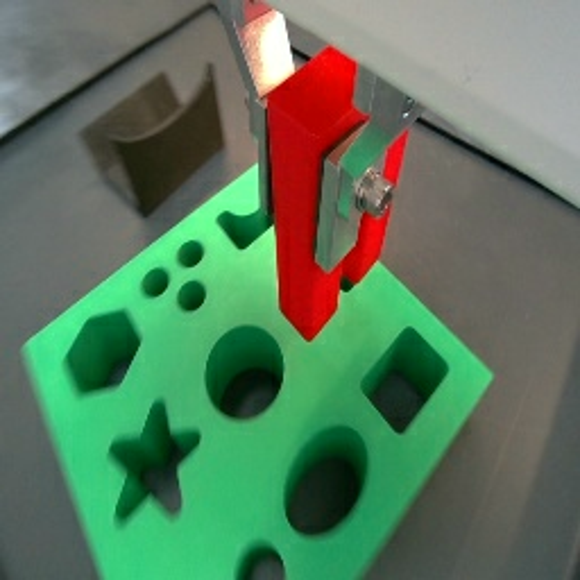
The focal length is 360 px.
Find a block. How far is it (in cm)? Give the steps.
Pixel: (184, 370)
Edge pixels: (104, 282), (375, 553)
Apparent span = sqrt((375 - 104)**2 + (553 - 282)**2) = 383 px
Actual span ~ 23.2 cm
Distance from the camera = focal length * actual span / apparent span = 360 * 23.2 / 383 = 21.8 cm
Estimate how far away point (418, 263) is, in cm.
32.9
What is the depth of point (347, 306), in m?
0.253
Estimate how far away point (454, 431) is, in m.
0.211
